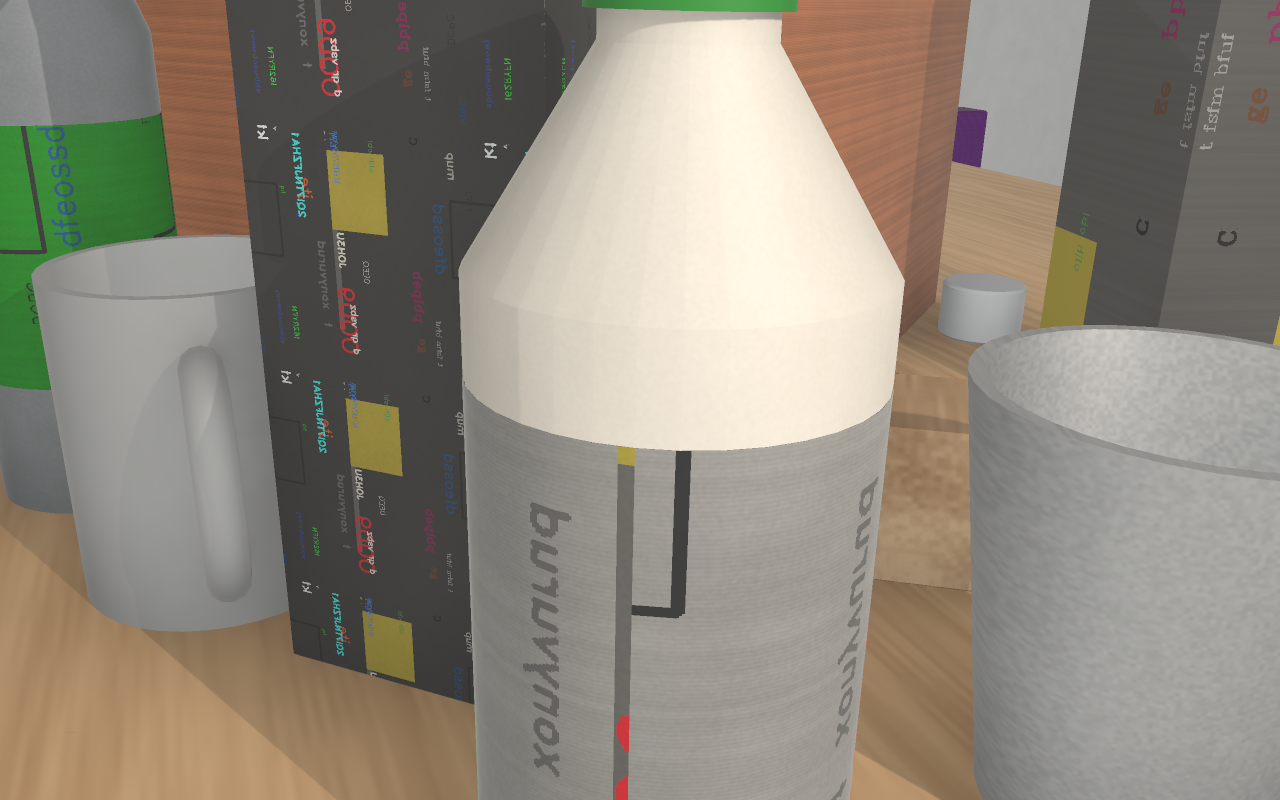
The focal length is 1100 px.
The cylinder near (980, 307) nearer to the lens than the mug near (144, 435)? no
For this image, determine the depth of the surface at (252, 466). approx. 267 mm
depth check: the surface at (1004, 5) beyond the surface at (971, 300)? yes
